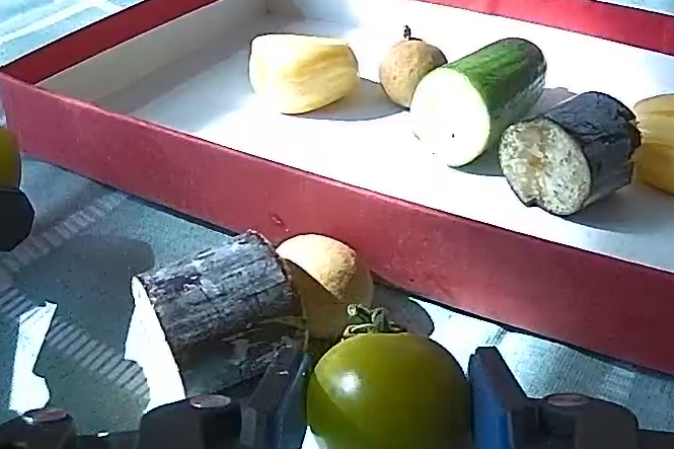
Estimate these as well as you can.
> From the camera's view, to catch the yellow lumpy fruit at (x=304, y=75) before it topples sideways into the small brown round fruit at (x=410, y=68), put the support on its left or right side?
right
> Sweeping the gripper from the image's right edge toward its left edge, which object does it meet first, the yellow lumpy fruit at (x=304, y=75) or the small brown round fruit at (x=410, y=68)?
the small brown round fruit
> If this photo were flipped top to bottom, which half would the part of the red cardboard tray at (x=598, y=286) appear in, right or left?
right
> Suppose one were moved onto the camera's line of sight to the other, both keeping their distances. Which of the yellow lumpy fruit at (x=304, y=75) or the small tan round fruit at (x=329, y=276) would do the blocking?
the small tan round fruit
